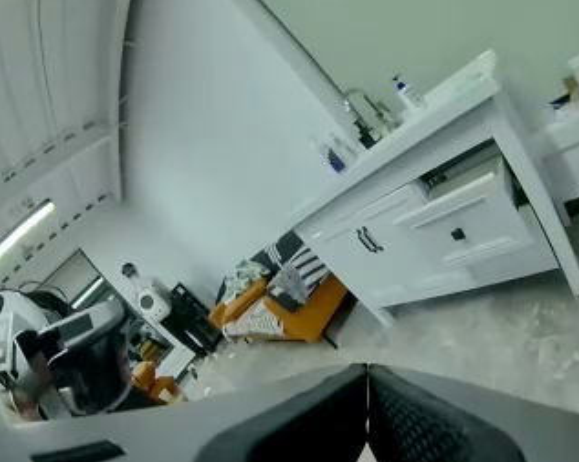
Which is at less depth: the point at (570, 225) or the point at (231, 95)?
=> That's the point at (570, 225).
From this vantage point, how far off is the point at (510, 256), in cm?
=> About 67.9 cm from the camera.
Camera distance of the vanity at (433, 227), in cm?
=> Depth: 60.6 cm.
